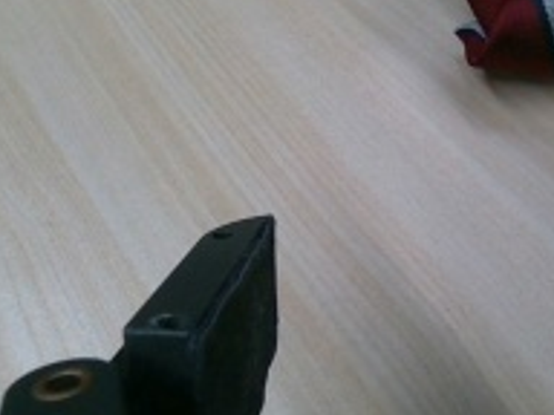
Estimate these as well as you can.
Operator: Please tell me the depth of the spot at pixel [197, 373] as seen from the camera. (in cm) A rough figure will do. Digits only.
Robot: 7
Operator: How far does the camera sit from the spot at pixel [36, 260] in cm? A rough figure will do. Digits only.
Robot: 17
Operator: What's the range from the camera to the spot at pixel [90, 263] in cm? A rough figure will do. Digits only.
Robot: 17
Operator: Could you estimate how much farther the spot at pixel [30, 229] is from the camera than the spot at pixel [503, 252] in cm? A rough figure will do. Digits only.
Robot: 3
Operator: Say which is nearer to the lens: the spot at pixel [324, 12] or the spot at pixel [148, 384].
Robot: spot at pixel [148, 384]
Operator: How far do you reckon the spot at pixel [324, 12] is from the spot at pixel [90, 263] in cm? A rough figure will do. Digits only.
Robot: 9
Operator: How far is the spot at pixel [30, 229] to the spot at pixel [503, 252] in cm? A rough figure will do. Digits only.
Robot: 12
